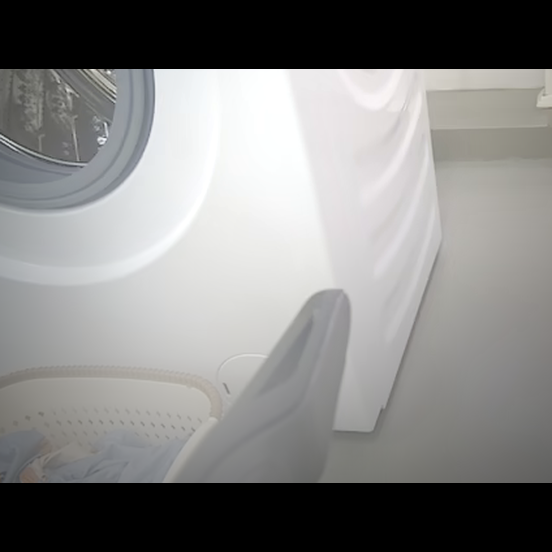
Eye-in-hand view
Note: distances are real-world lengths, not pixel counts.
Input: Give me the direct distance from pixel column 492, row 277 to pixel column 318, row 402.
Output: Straight line: 35.0 inches.
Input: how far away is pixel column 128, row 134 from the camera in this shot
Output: The camera is 23.9 inches from pixel column 128, row 134.
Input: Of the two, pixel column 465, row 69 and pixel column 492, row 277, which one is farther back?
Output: That would be pixel column 465, row 69.
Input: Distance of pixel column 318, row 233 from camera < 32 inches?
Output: Yes.
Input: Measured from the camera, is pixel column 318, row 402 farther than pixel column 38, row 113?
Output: No.
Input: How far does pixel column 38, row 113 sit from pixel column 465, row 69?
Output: It comes to 36.9 inches.
